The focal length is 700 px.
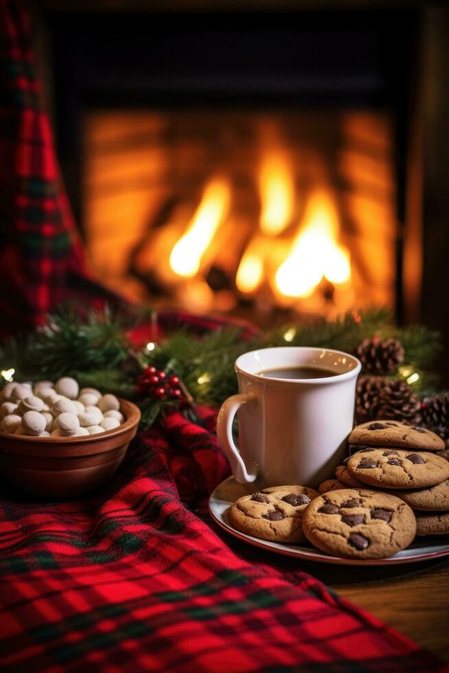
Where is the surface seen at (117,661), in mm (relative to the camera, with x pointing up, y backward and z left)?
(-208, -448, 68)

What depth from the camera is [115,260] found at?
200 centimetres

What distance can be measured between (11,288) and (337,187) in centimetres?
105

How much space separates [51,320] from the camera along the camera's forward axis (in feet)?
3.09

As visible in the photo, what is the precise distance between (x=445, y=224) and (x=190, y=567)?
4.51 ft

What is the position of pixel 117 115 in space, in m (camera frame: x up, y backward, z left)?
(0.60, -1.89, 0.29)

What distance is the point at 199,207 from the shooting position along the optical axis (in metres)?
1.96

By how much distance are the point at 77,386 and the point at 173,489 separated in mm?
161

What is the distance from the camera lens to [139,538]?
60cm

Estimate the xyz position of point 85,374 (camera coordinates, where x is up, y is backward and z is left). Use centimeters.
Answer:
(-5, -83, 17)

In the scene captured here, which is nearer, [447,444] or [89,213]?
[447,444]

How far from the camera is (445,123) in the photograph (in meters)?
1.67

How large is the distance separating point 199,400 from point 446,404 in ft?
0.95

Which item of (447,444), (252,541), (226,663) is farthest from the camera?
(447,444)

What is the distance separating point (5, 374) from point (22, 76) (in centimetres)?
60

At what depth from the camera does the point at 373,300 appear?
192 centimetres

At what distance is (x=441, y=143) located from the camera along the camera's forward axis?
1680mm

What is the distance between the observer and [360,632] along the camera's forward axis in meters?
0.48

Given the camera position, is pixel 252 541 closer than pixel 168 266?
Yes

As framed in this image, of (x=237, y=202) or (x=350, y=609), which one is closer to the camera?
(x=350, y=609)

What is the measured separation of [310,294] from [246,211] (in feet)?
1.08

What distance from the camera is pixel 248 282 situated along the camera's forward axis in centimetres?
187

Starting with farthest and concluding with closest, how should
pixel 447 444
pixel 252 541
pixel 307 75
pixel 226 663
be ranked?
pixel 307 75 > pixel 447 444 > pixel 252 541 > pixel 226 663
